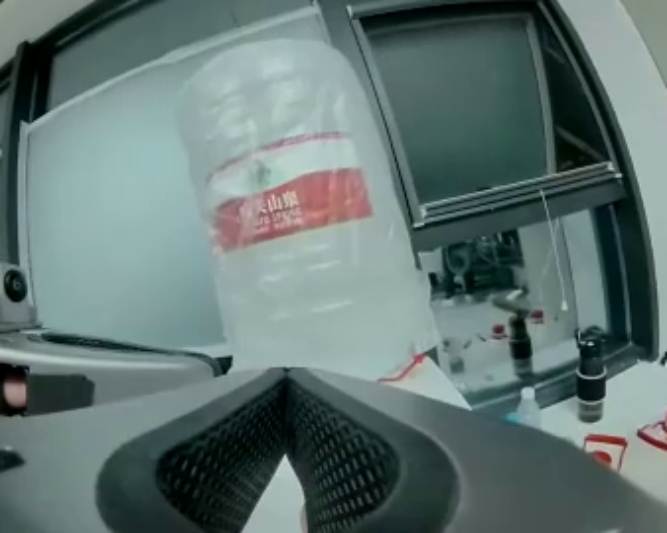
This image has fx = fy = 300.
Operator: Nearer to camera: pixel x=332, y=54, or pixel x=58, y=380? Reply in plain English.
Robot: Pixel x=58, y=380 is closer to the camera.
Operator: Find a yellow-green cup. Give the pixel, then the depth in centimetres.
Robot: I don't see the yellow-green cup anywhere in the frame.
